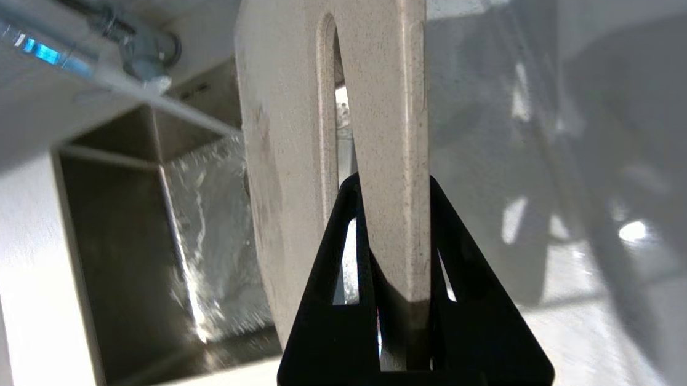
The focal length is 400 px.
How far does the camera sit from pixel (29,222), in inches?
26.6 in
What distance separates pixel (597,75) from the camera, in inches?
15.7 in
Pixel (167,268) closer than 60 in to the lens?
yes
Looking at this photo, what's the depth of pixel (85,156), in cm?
69.7 cm
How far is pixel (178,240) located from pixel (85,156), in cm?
24.1 cm
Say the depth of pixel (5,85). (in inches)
24.3 in
